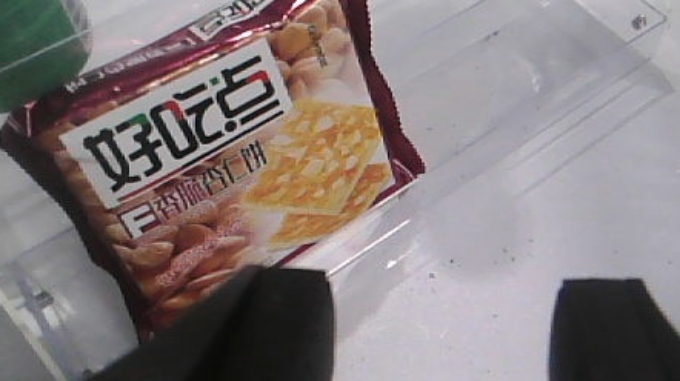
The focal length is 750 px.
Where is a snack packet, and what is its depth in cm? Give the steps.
Pixel: (206, 154)
Endpoints: (77, 226), (376, 67)
Size in pixels = √((376 - 77)² + (226 - 67)²) = 339 px
True size ≈ 13.3 cm
Distance from the camera = focal length · true size / size in pixels = 750 · 13.3 / 339 = 29.4 cm
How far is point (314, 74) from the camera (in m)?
0.307
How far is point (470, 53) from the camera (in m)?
0.453
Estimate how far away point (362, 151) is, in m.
0.340
